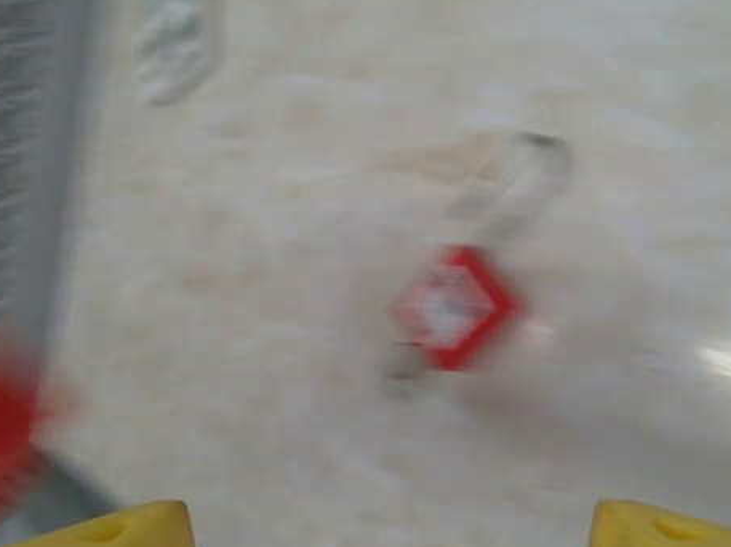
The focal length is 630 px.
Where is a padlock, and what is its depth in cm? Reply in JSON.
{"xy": [459, 303], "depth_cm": 27.5}
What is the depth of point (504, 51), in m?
0.297
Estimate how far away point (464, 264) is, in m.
0.276
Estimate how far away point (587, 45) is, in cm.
26.7
